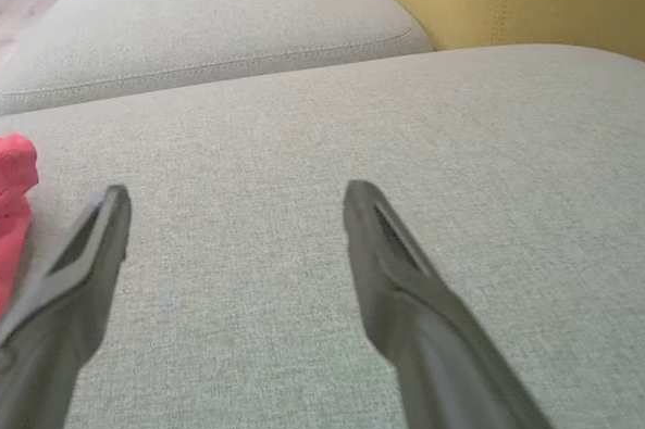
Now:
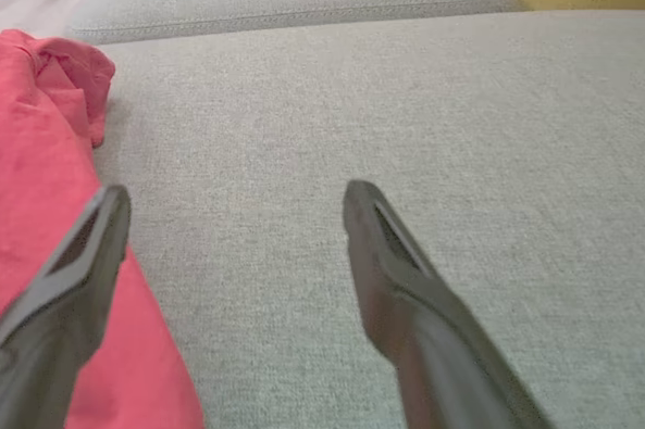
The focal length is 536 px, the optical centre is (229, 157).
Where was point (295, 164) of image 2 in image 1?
[207, 234]
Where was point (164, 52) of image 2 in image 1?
[85, 120]
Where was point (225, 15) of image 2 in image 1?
[151, 71]
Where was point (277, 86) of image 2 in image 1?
[193, 151]
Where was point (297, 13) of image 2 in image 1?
[221, 64]
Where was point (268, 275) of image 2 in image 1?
[178, 356]
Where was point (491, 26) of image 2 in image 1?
[395, 72]
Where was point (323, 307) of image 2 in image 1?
[232, 386]
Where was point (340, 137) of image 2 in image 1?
[251, 201]
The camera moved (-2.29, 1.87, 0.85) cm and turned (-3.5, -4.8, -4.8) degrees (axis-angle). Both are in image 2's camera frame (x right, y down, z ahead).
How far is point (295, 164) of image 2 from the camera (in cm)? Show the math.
In image 1: (207, 234)
Lens distortion: small
With the camera's turn undone = (207, 234) rotated by (3.5, 4.8, 4.8) degrees = (247, 201)
Disparity in x = 247 − 295 = -48 px
Pixels from centre = 247 − 229 = 18 px
Depth = (focal length × move right − pixels from centre × move ahead) / disparity = (536 × (-2.29) − 18 × 0.85) / (-48) = (-1227.44 − 15.3) / (-48) = -1242.74 / (-48) = 25.9 cm
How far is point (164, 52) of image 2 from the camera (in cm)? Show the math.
In image 1: (85, 120)
Lens distortion: small
With the camera's turn undone = (85, 120) rotated by (3.5, 4.8, 4.8) degrees = (136, 78)
Disparity in x = 136 − 164 = -28 px
Pixels from centre = 136 − 229 = -93 px
Depth = (focal length × move right − pixels from centre × move ahead) / disparity = (536 × (-2.29) − (-93) × 0.85) / (-28) = (-1227.44 − (-79.05)) / (-28) = -1148.39 / (-28) = 41.0 cm
